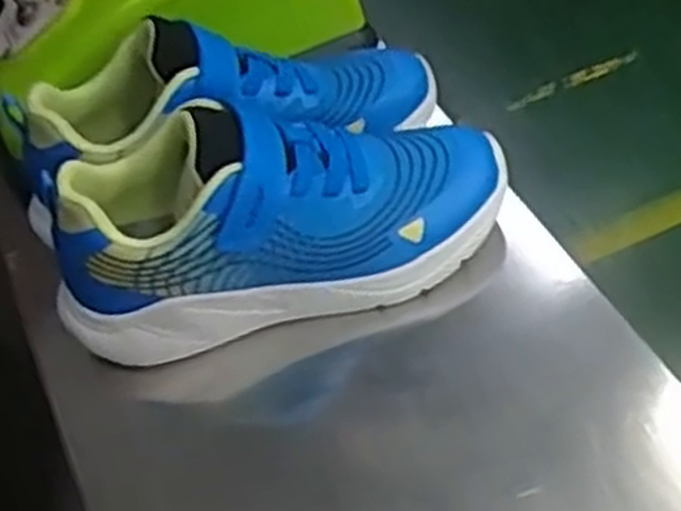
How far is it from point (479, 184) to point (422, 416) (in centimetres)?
12.6

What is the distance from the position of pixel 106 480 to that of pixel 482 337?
19.1 cm

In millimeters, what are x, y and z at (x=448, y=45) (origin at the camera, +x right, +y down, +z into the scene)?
(94, -182, 882)

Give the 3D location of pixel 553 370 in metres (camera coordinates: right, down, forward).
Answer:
(0.099, 0.053, 0.458)

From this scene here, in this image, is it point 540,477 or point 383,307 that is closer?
point 540,477

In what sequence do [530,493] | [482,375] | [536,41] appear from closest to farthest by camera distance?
[530,493], [482,375], [536,41]

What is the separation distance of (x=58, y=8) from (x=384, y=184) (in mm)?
232

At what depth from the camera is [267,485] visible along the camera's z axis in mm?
454

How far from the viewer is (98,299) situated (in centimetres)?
48.7

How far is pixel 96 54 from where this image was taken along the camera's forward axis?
55.9 centimetres

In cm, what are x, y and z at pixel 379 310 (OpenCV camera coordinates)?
(2.0, 2.8, 51.2)

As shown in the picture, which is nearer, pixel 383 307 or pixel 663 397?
pixel 663 397

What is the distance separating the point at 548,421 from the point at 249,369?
6.45 inches

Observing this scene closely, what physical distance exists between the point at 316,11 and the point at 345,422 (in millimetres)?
278

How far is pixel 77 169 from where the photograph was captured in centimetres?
50.2

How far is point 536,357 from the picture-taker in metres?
0.47

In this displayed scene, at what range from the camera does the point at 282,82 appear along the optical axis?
54.2 centimetres

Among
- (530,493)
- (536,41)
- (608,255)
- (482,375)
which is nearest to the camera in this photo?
(530,493)

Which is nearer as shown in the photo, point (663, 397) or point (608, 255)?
point (663, 397)

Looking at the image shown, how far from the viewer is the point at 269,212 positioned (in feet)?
1.52

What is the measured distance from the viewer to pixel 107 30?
0.57m

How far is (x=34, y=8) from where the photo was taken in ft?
2.00

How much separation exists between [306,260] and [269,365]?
0.232 feet
